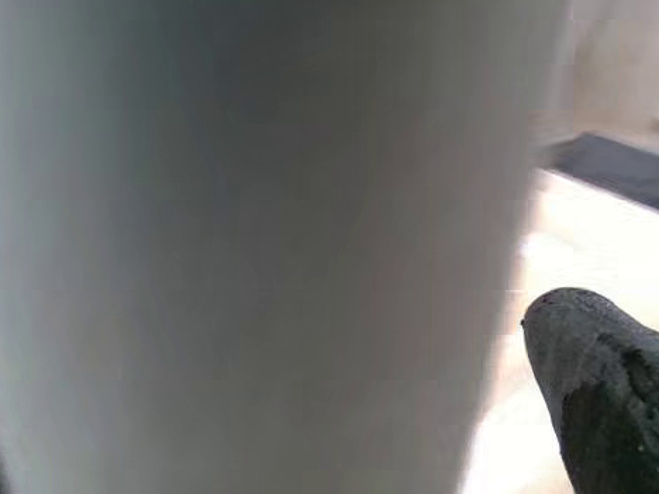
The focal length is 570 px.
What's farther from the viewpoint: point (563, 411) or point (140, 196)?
point (563, 411)
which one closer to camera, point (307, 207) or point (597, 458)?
point (307, 207)
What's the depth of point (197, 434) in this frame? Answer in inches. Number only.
2.1
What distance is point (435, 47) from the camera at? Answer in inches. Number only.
1.7
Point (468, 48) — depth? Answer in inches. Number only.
1.8
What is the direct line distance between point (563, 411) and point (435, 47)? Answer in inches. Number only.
2.3
